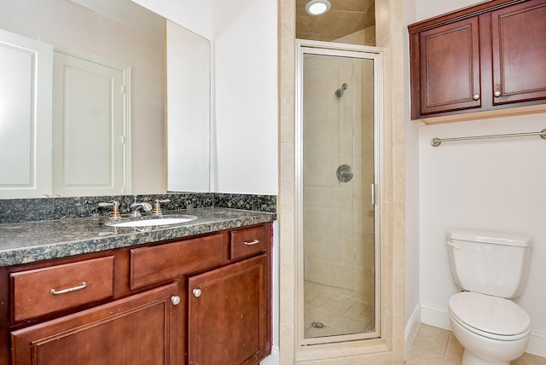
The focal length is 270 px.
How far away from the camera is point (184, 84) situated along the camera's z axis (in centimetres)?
184

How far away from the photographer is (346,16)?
2055mm

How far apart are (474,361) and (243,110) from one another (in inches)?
77.0

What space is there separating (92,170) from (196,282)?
82cm

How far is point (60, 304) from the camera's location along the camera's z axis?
0.80 m

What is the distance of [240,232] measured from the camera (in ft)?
4.49

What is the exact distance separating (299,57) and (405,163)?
0.93 meters

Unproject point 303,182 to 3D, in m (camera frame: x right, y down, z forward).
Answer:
(0.19, 0.00, 1.70)

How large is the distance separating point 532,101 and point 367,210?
1.10 m

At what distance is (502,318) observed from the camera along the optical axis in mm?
1424

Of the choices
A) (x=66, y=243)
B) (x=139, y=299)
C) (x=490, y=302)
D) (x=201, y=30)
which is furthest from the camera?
(x=201, y=30)

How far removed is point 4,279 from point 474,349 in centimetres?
195

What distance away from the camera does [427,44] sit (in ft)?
6.02

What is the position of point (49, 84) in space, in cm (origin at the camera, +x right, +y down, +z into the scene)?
(-105, -46, 127)

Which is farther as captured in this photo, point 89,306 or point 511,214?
point 511,214

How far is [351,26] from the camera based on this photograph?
205cm

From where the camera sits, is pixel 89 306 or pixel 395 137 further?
pixel 395 137

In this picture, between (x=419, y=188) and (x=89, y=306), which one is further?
(x=419, y=188)

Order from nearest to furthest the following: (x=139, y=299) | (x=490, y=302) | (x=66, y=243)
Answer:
(x=66, y=243) → (x=139, y=299) → (x=490, y=302)

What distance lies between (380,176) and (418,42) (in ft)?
3.22

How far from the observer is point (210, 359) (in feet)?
4.02

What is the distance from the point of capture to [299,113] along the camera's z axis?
65.8 inches

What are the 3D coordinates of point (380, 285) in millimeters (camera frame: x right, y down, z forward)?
(693, 660, 1742)
